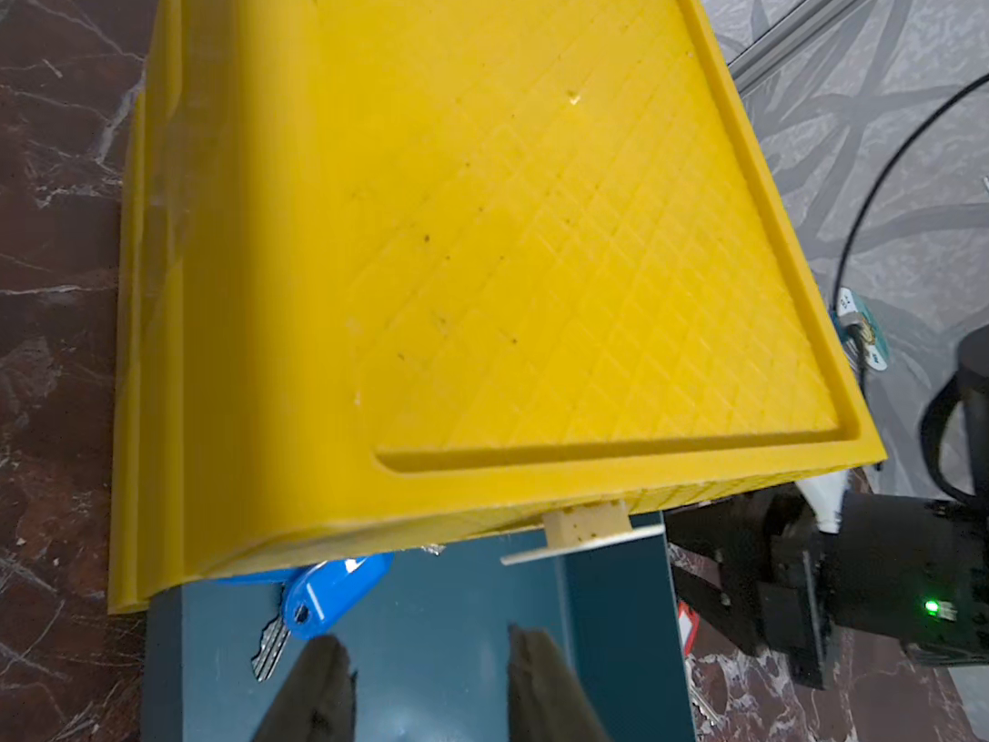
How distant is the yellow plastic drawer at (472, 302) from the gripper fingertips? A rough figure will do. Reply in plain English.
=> 0.06 meters in a straight line.
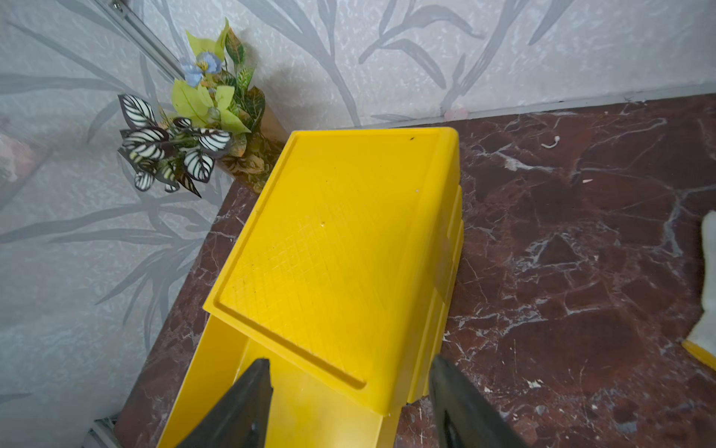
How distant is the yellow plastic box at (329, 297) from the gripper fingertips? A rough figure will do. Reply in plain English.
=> 0.10 meters in a straight line.
